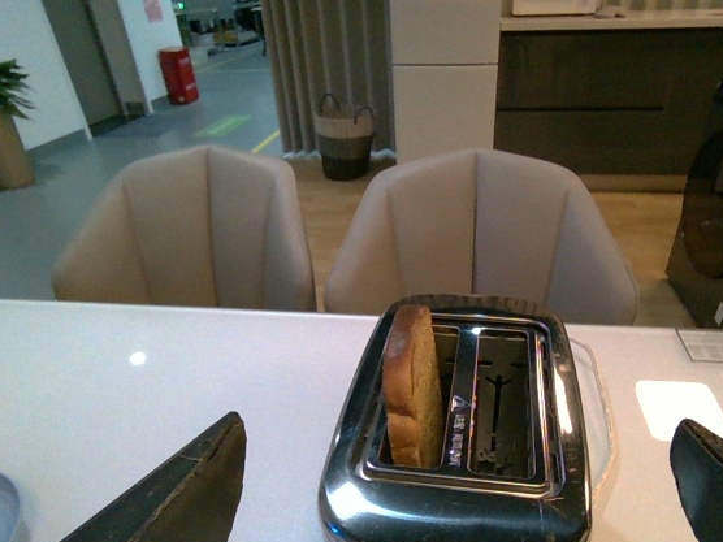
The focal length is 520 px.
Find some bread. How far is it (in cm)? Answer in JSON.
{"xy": [410, 360], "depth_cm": 31.4}
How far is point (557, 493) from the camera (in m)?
0.276
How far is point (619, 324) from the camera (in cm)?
80.7
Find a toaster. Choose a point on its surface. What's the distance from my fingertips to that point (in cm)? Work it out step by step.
Where the fingertips would meet: at (455, 434), depth ~ 10.0 cm
Toaster: at (471, 540), depth ~ 25.7 cm
Ahead = object depth - fingertip depth = 25.7 - 10.0 = 15.7 cm
Right of the fingertips ~ 2.0 cm
Down from the fingertips ~ 8.8 cm
Straight-line distance = sqrt(ahead**2 + right**2 + down**2) = sqrt(15.7**2 + 2.0**2 + 8.8**2) = 18.1 cm
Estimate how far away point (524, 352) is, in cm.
41.1
